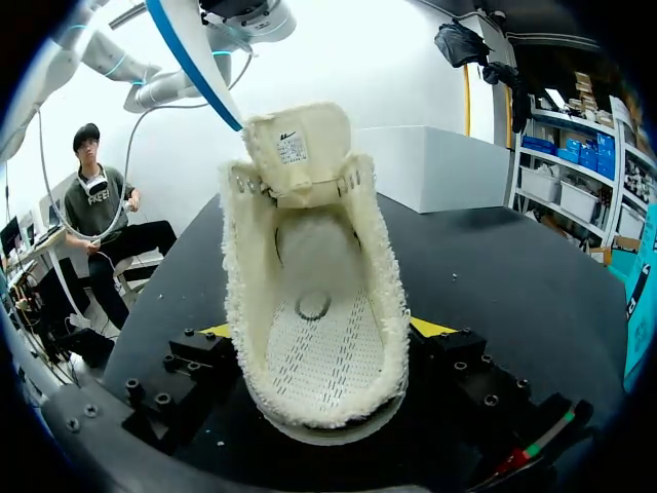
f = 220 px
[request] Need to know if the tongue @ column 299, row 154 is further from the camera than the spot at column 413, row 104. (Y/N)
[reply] N
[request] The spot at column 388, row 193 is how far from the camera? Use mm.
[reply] 408
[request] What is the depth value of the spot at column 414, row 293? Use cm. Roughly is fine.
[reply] 16
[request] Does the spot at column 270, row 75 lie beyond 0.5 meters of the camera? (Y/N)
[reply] Y
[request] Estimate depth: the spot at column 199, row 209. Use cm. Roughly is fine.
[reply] 139
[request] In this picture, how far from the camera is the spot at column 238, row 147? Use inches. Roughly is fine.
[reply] 50
